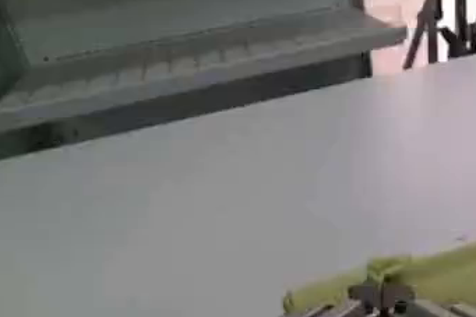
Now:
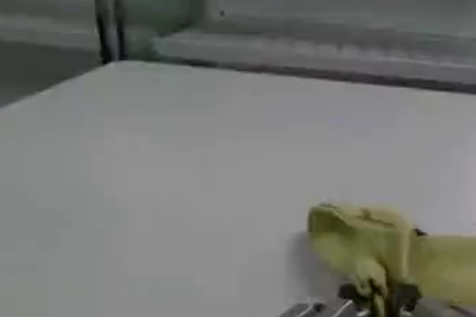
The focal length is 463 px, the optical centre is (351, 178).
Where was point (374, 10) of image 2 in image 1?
[215, 7]
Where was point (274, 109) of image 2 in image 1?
[174, 172]
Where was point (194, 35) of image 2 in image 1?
[22, 97]
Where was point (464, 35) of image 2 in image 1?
[313, 7]
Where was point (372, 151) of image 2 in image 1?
[304, 186]
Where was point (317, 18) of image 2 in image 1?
[157, 33]
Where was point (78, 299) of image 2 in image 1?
out of view
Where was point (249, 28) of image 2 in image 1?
[85, 67]
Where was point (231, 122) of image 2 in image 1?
[135, 208]
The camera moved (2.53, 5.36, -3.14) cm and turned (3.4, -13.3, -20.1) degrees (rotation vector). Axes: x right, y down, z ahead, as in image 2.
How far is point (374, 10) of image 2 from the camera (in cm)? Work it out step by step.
Same point in image 1: (215, 7)
Lens distortion: small
With the camera's turn undone = (215, 7) rotated by (-3.4, 13.3, 20.1) degrees = (384, 25)
Disparity in y = 25 - 10 = 15 px
Pixels from centre = 25 - 178 = -153 px
Depth = (focal length · move down - pixels from centre · move ahead) / disparity = (463 · 5.36 - (-153) · (-3.14)) / 15 = (2481.68 - 480.42) / 15 = 2001.26 / 15 = 133.4 cm
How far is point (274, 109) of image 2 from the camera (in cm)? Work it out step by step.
Same point in image 1: (174, 172)
Lens distortion: small
With the camera's turn undone = (174, 172) rotated by (-3.4, 13.3, 20.1) degrees = (295, 160)
Disparity in y = 160 - 109 = 51 px
Pixels from centre = 160 - 178 = -18 px
Depth = (focal length · move down - pixels from centre · move ahead) / disparity = (463 · 5.36 - (-18) · (-3.14)) / 51 = (2481.68 - 56.52) / 51 = 2425.16 / 51 = 47.6 cm
